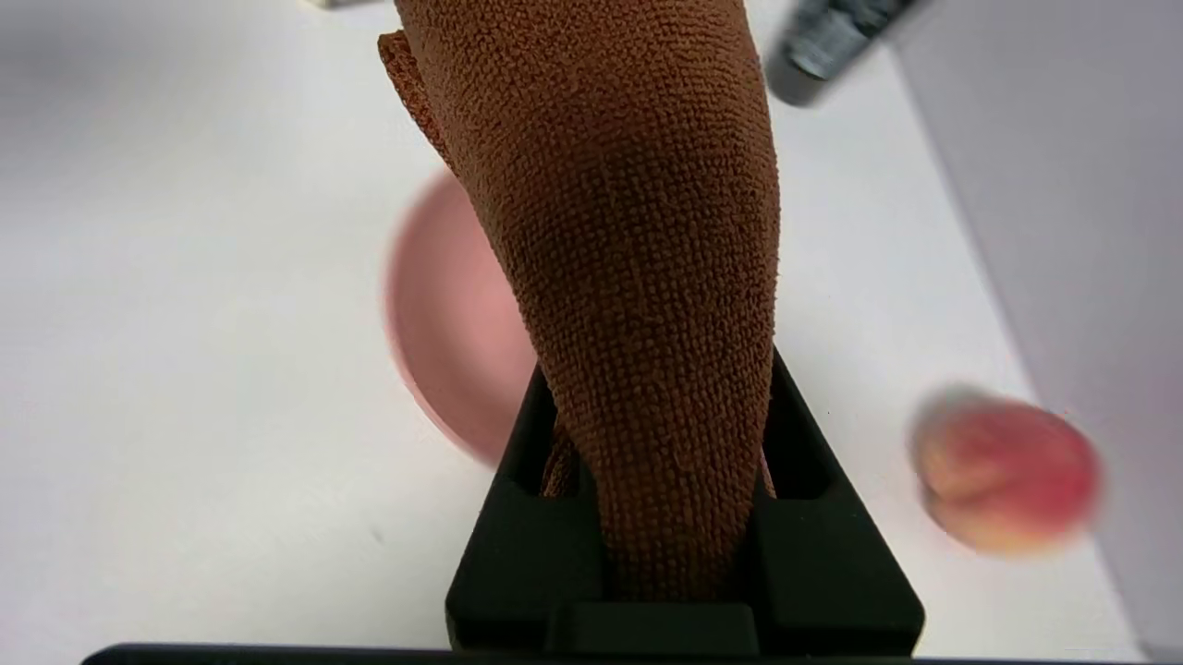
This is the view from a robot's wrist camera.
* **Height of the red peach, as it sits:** 74 mm
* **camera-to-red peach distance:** 278 mm
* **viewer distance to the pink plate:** 267 mm
